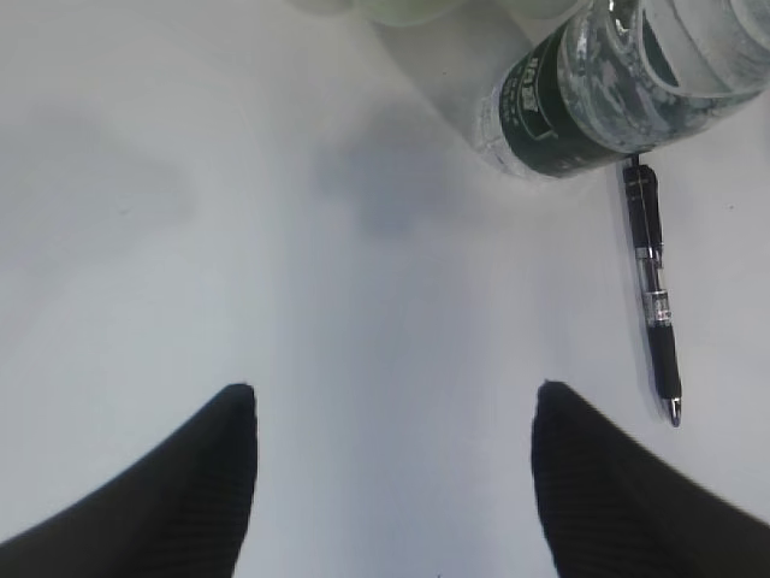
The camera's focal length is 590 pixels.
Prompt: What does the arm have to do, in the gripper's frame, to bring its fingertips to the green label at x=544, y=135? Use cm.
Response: right: 6.2 cm, up: 3.7 cm, forward: 14.5 cm

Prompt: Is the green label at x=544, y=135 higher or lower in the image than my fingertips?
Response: higher

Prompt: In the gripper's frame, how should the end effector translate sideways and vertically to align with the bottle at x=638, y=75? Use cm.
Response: right: 7.6 cm, up: 6.3 cm

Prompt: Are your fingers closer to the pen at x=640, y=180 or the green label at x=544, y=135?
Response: the green label

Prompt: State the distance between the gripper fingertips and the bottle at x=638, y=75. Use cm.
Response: 13.6 cm

